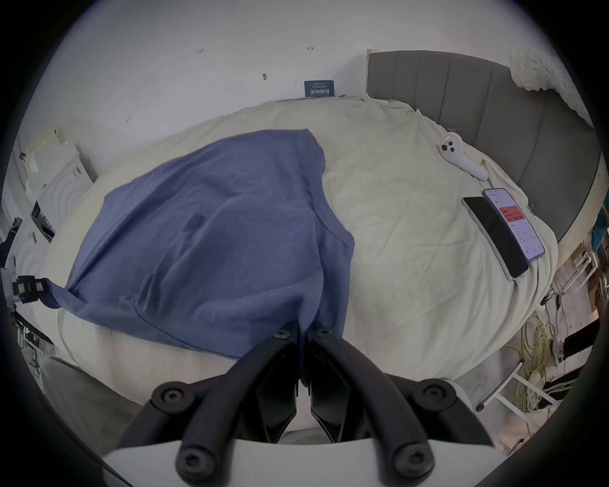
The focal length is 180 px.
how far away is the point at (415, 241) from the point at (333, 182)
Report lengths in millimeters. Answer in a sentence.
From the point at (333, 182) to the point at (415, 241) it is 138 millimeters.

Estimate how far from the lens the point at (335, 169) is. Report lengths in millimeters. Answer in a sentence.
From where the picture was taken, the point at (335, 169) is about 268 millimeters away.

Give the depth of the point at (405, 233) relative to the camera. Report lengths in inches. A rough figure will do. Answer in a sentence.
The camera sees the point at (405, 233) at a depth of 7 inches.

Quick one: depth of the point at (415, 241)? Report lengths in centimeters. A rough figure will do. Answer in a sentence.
The distance between the lens and the point at (415, 241) is 18 centimeters.

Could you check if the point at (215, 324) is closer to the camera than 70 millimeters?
No

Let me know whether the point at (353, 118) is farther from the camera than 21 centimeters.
Yes

